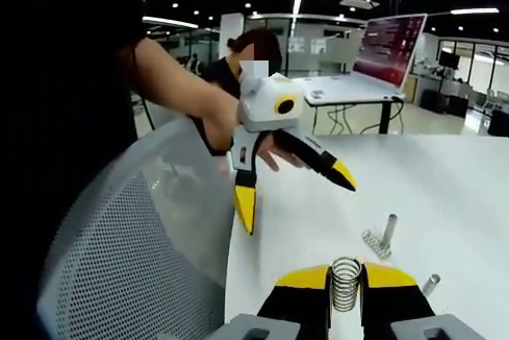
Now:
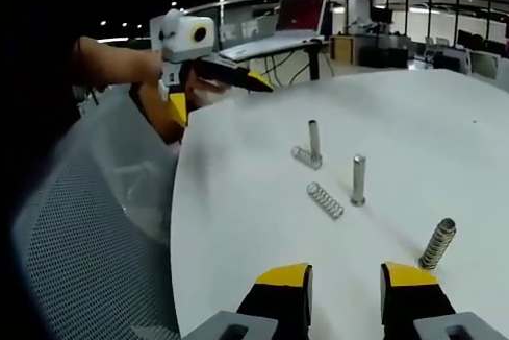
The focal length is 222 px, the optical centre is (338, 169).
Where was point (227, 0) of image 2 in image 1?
[300, 14]
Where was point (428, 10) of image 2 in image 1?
[493, 60]
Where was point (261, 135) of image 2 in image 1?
[330, 197]
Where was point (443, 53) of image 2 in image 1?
[502, 108]
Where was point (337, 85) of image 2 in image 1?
[404, 143]
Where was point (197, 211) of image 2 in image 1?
[258, 275]
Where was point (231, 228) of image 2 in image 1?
hidden
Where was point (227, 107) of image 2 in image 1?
hidden
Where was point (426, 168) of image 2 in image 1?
[479, 273]
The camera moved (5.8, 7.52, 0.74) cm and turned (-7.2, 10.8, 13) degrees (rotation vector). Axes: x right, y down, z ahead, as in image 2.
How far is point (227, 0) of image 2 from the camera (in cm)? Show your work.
In image 1: (300, 14)
Lens distortion: too large to triangulate
Depth ≈ 390.1 cm
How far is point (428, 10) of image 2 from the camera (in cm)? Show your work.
In image 1: (493, 60)
Lens distortion: too large to triangulate
Depth ≈ 442.1 cm
